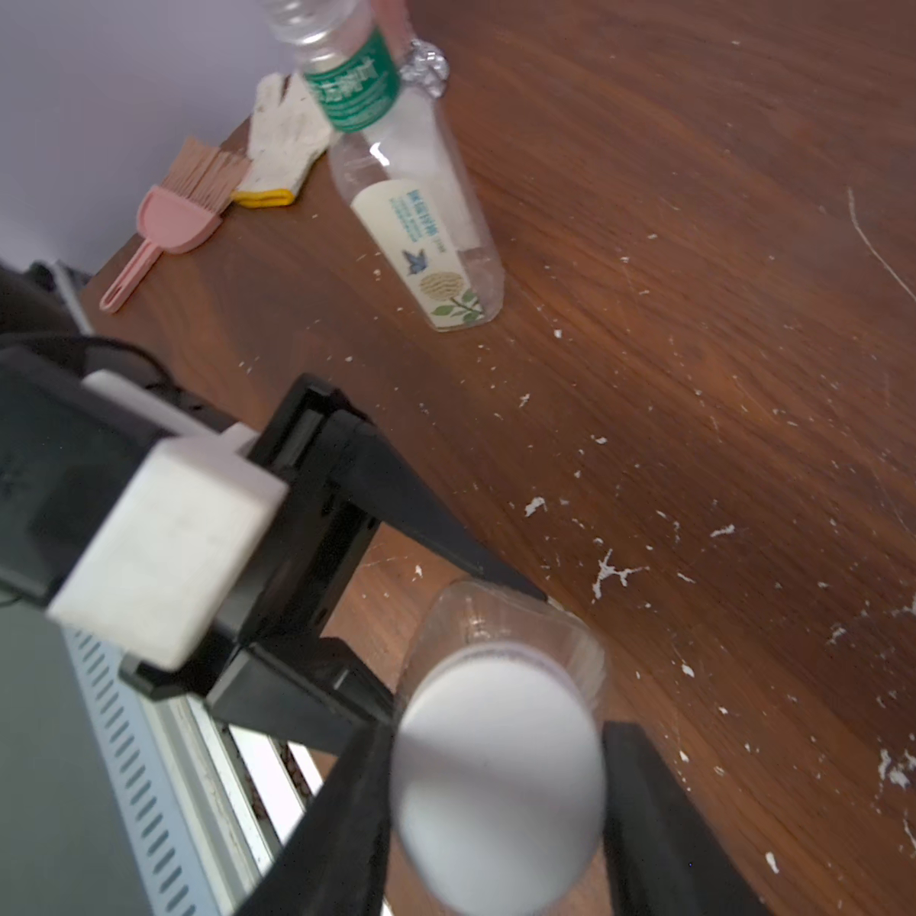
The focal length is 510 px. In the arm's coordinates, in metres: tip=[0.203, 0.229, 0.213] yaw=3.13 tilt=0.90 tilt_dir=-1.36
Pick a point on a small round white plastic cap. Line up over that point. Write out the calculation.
Small round white plastic cap: at (498, 752)
Where the gripper would land: (478, 753)
Error right in the picture ≈ 0.008 m
Error up in the picture ≈ 0.002 m
Picture right, in the arm's axes = (cos(yaw), sin(yaw)) = (cos(3.13), sin(3.13)) = (-1.000, 0.012)
Picture up, in the arm's axes = (-sin(yaw), cos(yaw)) = (-0.012, -1.000)
Move = error right · picture right + error up · picture up = 0.008 · (-1.000, 0.012) + 0.002 · (-0.012, -1.000) = (-0.008, -0.002) m
Target = tip + move = (0.203, 0.229) + (-0.008, -0.002) = (0.195, 0.227) m
Distance to move = √((-0.008)² + (-0.002)²) = 0.008 m
Lined up to begin with (within 0.02 m)? 0.008 < 0.02, so yes
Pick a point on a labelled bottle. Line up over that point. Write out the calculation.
Labelled bottle: at (397, 166)
Where the gripper would land: (478, 753)
Error right in the picture ≈ -0.062 m
Error up in the picture ≈ 0.241 m
Picture right, in the arm's axes = (cos(yaw), sin(yaw)) = (cos(3.13), sin(3.13)) = (-1.000, 0.012)
Picture up, in the arm's axes = (-sin(yaw), cos(yaw)) = (-0.012, -1.000)
Move = error right · picture right + error up · picture up = -0.062 · (-1.000, 0.012) + 0.241 · (-0.012, -1.000) = (0.059, -0.242) m
Target = tip + move = (0.203, 0.229) + (0.059, -0.242) = (0.262, -0.013) m
Distance to move = √(0.059² + (-0.242)²) = 0.249 m
Lined up to begin with (within 0.02 m)? 0.249 ≥ 0.02, so no
